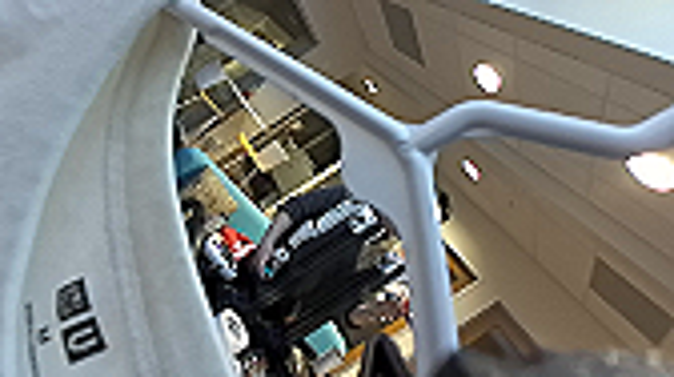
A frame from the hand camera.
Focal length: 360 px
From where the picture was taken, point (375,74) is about 3.933 meters away.
